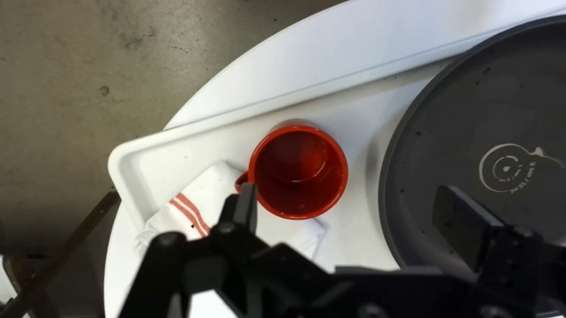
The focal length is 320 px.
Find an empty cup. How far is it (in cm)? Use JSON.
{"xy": [299, 176], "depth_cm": 38.0}
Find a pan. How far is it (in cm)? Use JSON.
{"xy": [442, 110], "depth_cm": 34.9}
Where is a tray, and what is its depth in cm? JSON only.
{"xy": [155, 159], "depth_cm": 39.1}
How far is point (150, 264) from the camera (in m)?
0.10
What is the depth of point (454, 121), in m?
0.35
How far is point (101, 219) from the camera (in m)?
1.32
